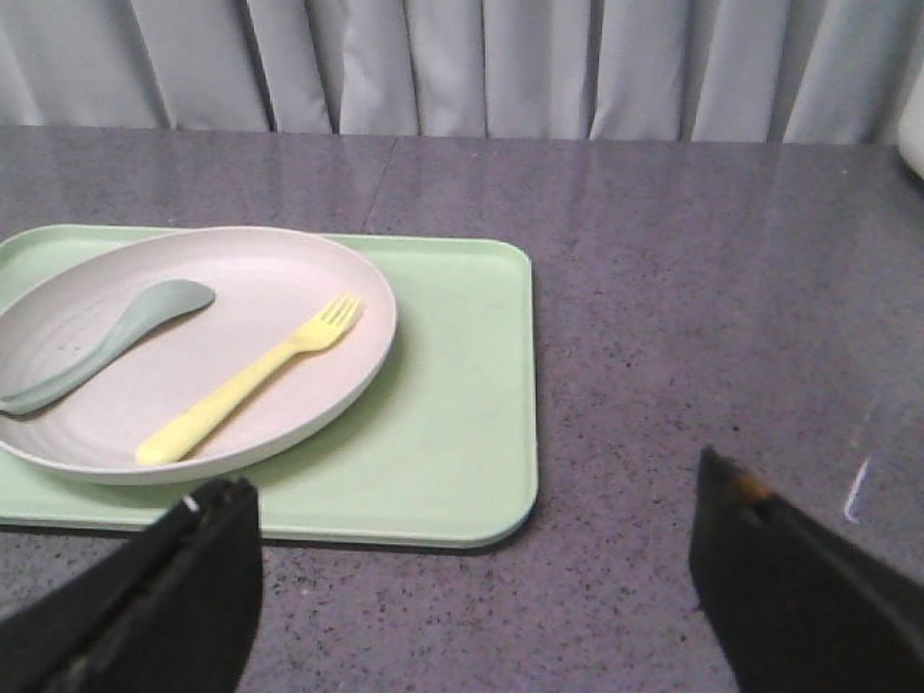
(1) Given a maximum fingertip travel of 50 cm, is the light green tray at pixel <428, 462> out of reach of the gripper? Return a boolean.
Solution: false
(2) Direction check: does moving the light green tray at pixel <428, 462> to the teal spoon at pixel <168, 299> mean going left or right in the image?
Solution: left
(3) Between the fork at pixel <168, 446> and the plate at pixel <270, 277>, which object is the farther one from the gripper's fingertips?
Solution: the plate
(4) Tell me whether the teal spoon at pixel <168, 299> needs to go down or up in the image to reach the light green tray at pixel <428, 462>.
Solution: down
